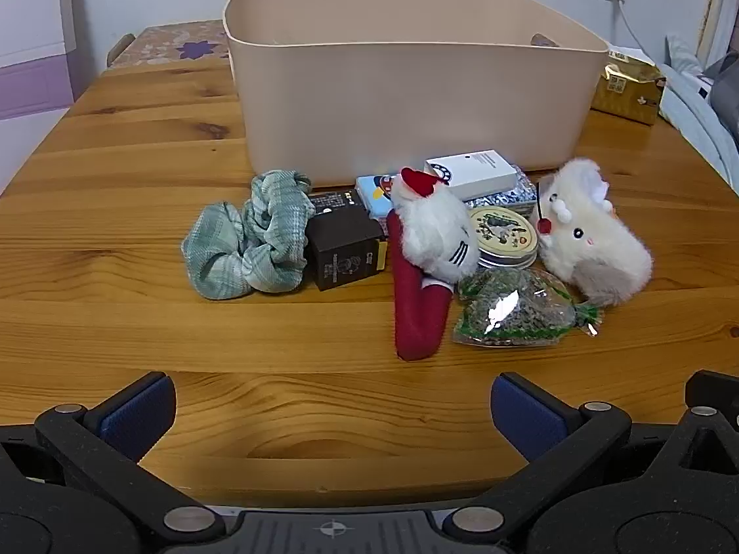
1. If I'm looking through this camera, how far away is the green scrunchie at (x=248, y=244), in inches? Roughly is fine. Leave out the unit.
11
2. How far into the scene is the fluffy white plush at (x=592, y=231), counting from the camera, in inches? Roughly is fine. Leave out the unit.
11
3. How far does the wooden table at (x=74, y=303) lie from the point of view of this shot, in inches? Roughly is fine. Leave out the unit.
11
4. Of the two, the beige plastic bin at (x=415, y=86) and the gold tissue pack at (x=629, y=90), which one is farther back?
gold tissue pack
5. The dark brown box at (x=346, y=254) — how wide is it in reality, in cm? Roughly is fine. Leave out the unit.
4
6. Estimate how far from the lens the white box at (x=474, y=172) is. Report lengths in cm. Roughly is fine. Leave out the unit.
32
